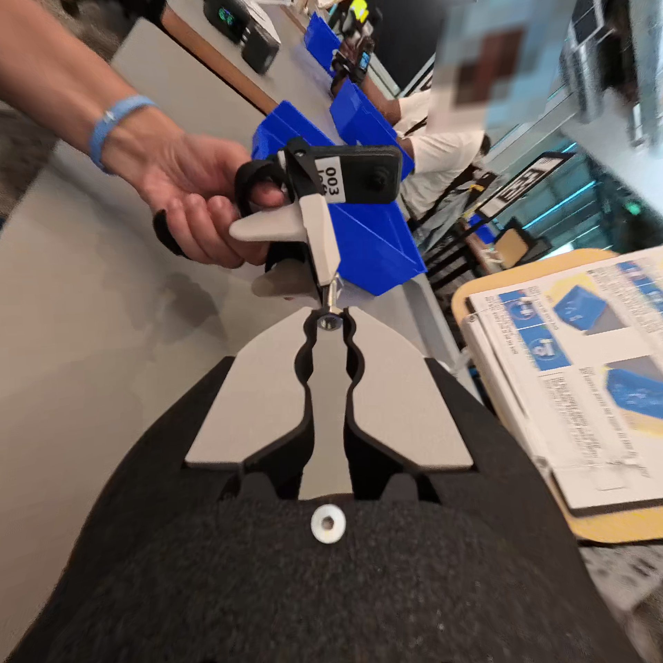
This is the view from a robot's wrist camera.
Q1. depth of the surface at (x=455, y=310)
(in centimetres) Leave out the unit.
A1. 43.3

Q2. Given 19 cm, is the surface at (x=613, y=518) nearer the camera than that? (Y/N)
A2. N.

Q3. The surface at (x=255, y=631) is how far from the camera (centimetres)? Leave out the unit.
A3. 3.8

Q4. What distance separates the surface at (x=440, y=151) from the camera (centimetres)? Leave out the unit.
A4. 113.0

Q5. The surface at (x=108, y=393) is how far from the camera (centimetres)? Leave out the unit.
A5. 18.9

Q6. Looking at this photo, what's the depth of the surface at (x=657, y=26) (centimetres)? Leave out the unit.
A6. 257.5

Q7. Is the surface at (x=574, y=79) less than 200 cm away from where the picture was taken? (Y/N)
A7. N.

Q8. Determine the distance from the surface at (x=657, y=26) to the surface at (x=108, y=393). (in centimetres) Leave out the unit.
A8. 489.5

